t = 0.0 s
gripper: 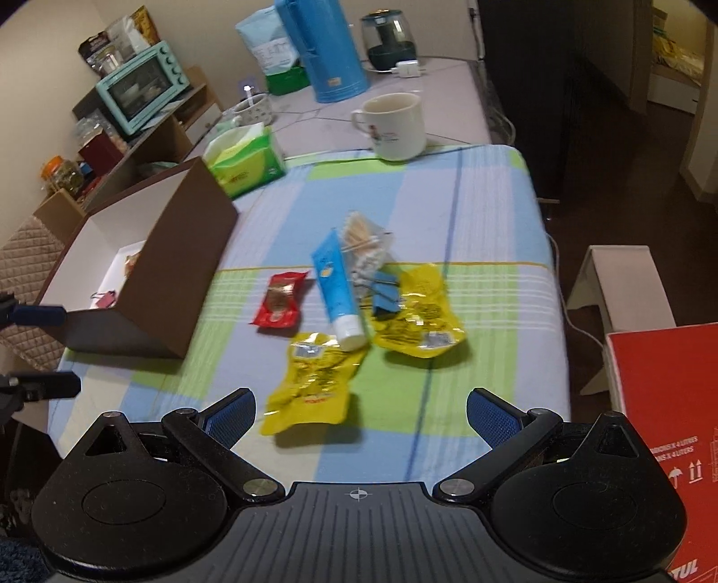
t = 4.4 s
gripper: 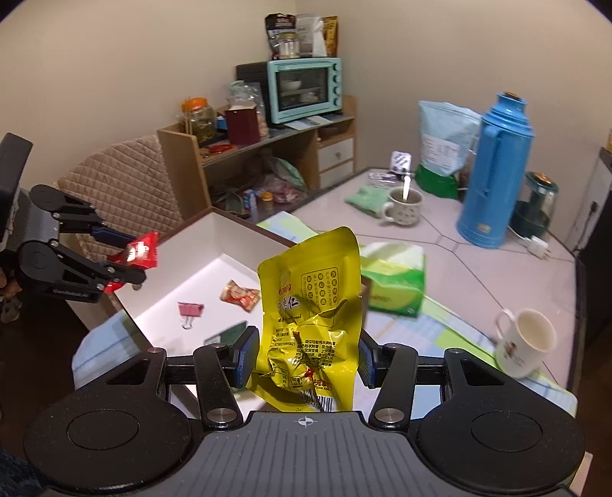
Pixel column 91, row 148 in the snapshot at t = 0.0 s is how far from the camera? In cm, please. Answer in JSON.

{"value_cm": 80.3}

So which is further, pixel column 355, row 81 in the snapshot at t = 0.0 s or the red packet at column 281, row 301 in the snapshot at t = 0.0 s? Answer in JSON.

{"value": "pixel column 355, row 81 in the snapshot at t = 0.0 s"}

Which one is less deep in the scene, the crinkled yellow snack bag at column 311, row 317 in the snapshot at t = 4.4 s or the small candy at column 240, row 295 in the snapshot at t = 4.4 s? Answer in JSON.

{"value": "crinkled yellow snack bag"}

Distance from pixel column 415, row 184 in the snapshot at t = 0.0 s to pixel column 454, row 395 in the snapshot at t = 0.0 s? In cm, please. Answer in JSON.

{"value_cm": 28.1}

